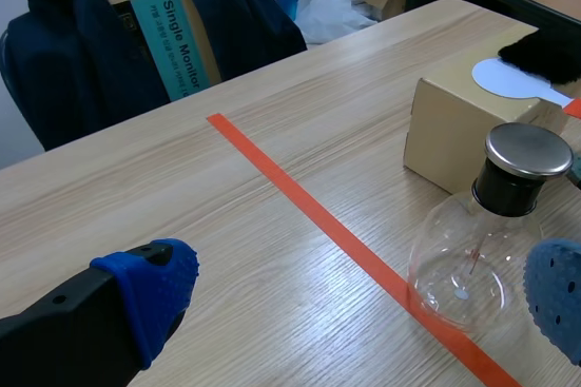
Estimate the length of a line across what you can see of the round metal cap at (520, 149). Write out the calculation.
True span ≈ 4.6 cm
Edges: (486, 141), (571, 162)
Span in pixels = √((571 - 486)² + (162 - 141)²) = 88 px
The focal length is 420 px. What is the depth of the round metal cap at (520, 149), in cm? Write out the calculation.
Distance = focal length × true span / span in pixels = 420 × 4.6 / 88 = 22.0 cm
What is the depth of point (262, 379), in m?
0.305
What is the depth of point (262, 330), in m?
0.329
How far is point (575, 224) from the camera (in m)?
0.391
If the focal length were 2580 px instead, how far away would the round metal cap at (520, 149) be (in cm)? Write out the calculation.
Distance = focal length × true span / span in pixels = 2580 × 4.6 / 88 = 134.9 cm
